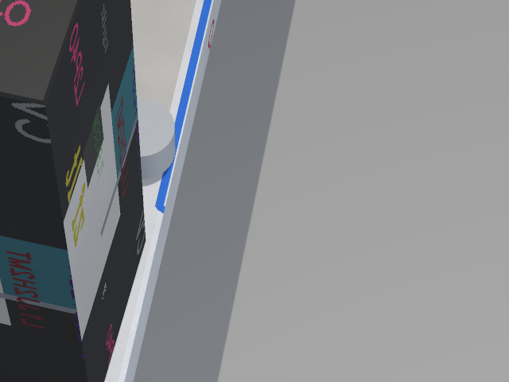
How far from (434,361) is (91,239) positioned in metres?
0.955

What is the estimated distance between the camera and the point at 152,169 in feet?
2.111

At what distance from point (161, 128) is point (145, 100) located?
14mm

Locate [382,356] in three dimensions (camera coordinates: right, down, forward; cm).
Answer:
(11.1, 14.4, 144.3)

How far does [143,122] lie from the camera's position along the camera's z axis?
2.100 feet

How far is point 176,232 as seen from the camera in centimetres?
149.6

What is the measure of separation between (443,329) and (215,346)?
7.89 inches

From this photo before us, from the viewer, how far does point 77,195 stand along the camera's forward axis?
0.481 meters

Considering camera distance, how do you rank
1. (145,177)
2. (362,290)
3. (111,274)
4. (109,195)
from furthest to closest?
(362,290)
(145,177)
(111,274)
(109,195)

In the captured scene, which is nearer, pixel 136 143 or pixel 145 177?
pixel 136 143

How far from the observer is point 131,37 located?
1.684 ft

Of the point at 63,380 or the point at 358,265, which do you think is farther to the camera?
the point at 358,265

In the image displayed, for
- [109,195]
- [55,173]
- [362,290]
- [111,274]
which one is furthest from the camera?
[362,290]

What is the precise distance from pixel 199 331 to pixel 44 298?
3.076ft

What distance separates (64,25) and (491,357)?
3.502 ft

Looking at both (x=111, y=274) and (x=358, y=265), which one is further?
(x=358, y=265)

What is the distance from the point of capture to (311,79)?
1.580 metres

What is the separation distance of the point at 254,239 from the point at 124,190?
0.937 metres

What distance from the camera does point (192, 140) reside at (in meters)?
1.544

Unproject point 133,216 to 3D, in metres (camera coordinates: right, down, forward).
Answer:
(-0.043, 0.009, 0.592)

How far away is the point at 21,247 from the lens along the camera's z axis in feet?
1.603

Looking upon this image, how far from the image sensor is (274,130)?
1.552m

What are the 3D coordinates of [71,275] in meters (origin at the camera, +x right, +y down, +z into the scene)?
(-0.055, 0.025, 0.498)
